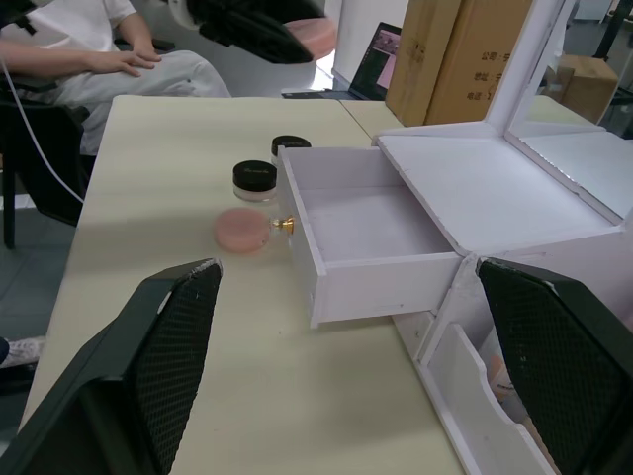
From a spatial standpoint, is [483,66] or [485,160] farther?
[483,66]

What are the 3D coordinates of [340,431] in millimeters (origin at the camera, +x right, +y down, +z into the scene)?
(16, 130, 253)

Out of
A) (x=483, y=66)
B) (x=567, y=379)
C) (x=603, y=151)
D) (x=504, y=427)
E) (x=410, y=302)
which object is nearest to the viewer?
(x=567, y=379)

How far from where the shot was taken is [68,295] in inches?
12.16

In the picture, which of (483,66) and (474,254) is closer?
(474,254)

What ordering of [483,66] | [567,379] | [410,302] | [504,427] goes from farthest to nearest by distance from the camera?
[483,66] → [410,302] → [504,427] → [567,379]

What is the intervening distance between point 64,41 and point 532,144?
1.166 meters

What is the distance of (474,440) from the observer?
23.1 centimetres

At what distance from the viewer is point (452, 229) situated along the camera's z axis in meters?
0.241

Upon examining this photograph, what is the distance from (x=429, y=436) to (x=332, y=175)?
0.210 metres

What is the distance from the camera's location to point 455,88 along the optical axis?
1.970 ft

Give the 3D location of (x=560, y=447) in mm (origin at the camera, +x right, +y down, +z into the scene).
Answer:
(45, 40, 72)

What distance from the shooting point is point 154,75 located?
101.7 centimetres

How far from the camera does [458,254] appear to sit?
23.2 cm

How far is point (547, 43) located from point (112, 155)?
0.479 metres

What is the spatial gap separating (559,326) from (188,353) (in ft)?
0.235

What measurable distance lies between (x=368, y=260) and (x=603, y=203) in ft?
0.593

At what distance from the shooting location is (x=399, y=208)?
330mm

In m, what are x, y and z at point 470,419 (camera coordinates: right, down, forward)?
(0.094, 0.113, 0.234)

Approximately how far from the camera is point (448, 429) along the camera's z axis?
9.86 inches

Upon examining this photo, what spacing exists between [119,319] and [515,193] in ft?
0.932

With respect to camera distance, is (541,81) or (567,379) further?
(541,81)

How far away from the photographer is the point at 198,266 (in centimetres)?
8.5
